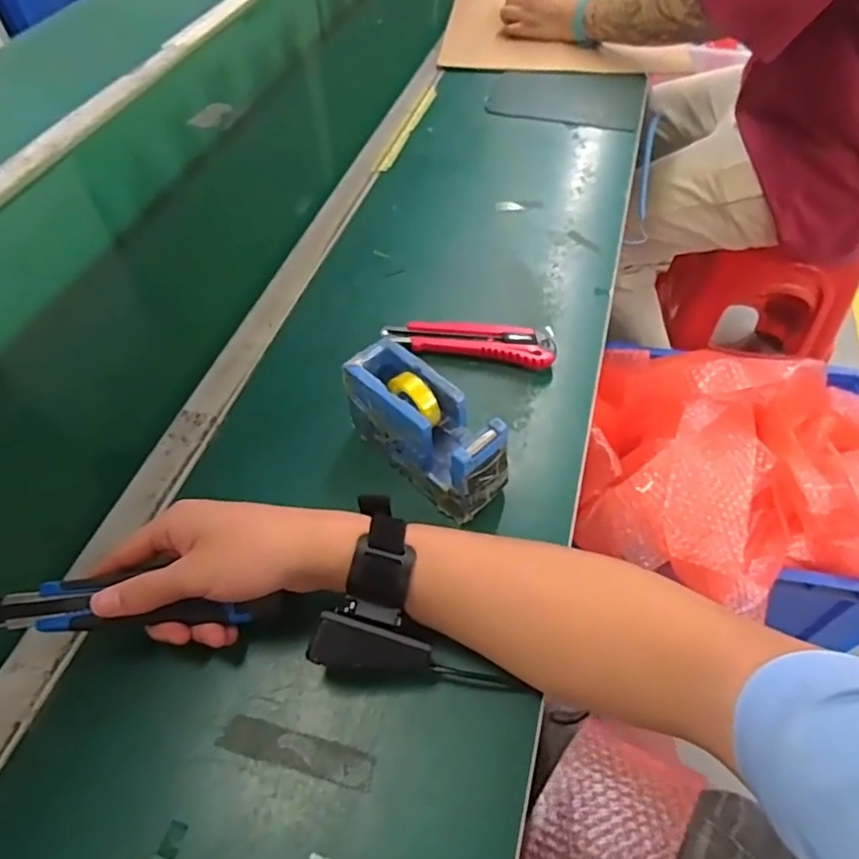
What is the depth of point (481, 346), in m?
0.545
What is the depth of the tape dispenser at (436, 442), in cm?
45.6
